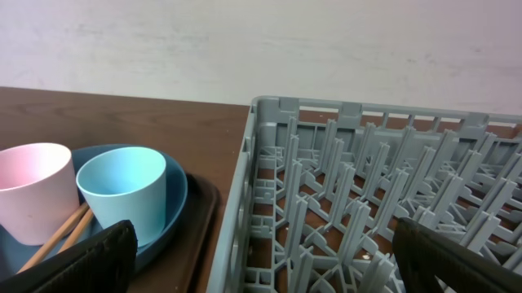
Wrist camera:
Query: How much more forward travel do the fingers need to be level with the brown tray located at 165,277? Report lengths in centimetres. Roughly is fine.
Result: Something like 10cm.
Query: Horizontal alignment with the brown tray located at 165,277 requires moving which way, left or right?
Result: The brown tray located at 165,277? left.
Query: What is the depth gap between the gripper fingertips and the pink cup located at 38,191, along the approach direction only? Report lengths in centimetres. Roughly is fine.
Result: Roughly 12cm.
